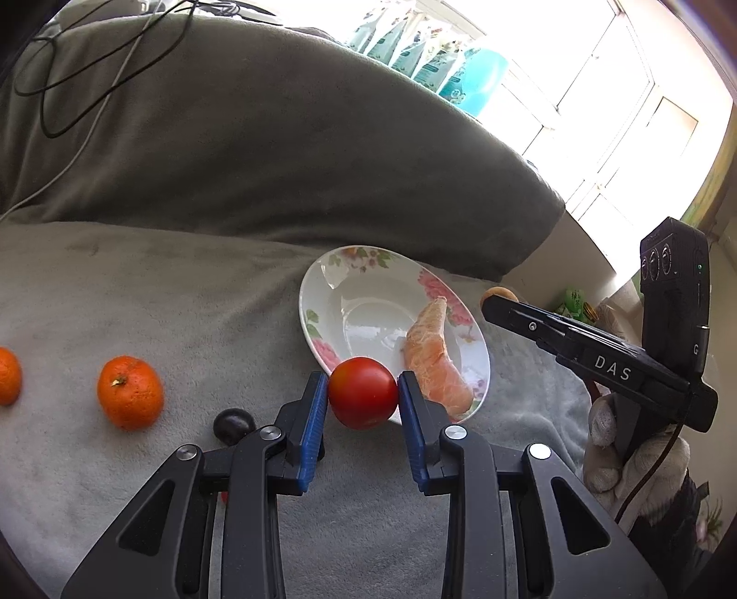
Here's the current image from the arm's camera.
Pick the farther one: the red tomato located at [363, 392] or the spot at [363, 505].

The more distant is the spot at [363, 505].

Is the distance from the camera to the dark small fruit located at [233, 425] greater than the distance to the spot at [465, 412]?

No

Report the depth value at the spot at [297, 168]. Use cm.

24.0 cm, roughly.

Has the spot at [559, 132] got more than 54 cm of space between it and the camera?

Yes

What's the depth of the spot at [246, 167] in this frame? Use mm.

Around 221 mm.

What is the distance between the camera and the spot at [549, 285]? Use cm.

About 58.7 cm.

